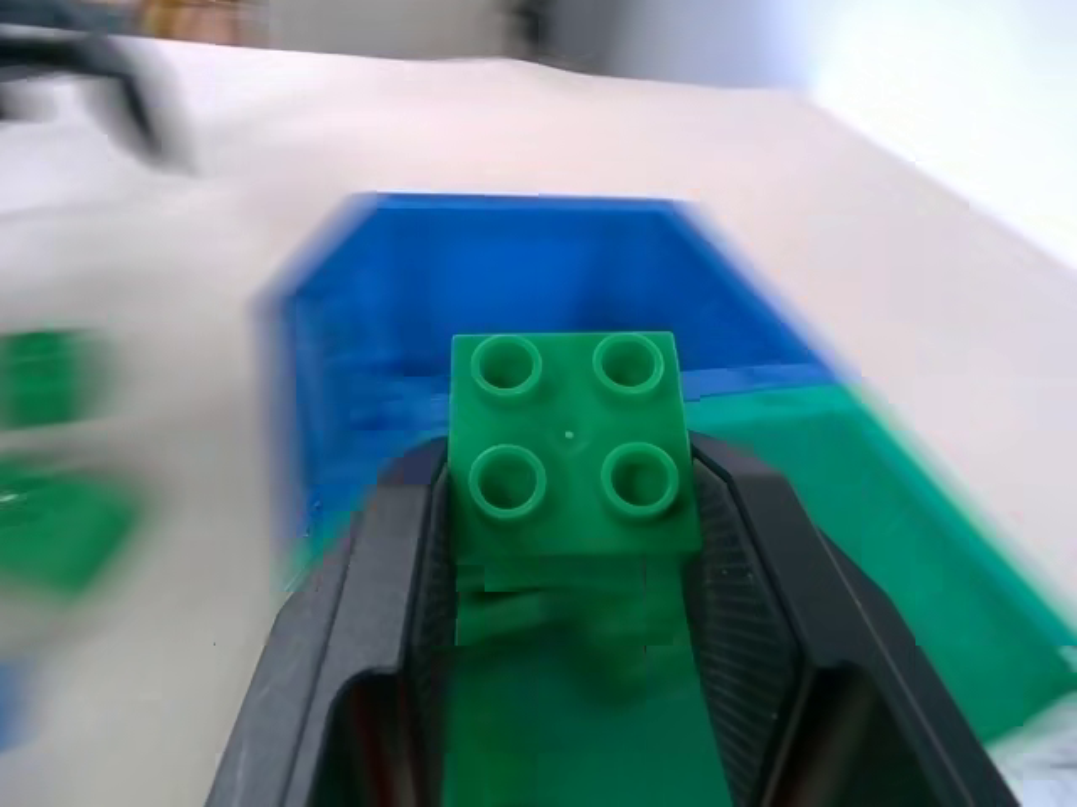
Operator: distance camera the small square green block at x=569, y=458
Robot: 84mm
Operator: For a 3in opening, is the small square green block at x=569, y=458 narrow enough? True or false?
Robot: true
